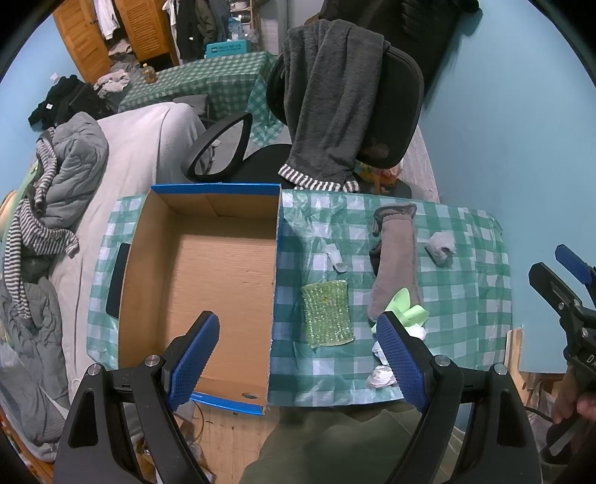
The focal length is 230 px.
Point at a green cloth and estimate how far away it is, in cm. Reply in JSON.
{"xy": [234, 81], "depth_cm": 110.7}
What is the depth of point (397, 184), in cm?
53.5
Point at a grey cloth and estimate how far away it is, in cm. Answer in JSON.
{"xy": [332, 61], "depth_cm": 42.8}
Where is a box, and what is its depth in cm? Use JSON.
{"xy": [203, 247], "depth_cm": 39.5}
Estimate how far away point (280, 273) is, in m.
0.384
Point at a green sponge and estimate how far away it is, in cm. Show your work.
Pixel: (330, 326)
Edges: (305, 317), (348, 311)
Span in the image = √((348 - 305)² + (317 - 311)²) = 43 px
Physical span ≈ 7.0 cm
Distance from the camera = focal length · physical span / span in the image = 230 · 7.0 / 43 = 37.4 cm
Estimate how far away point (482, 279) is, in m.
0.378
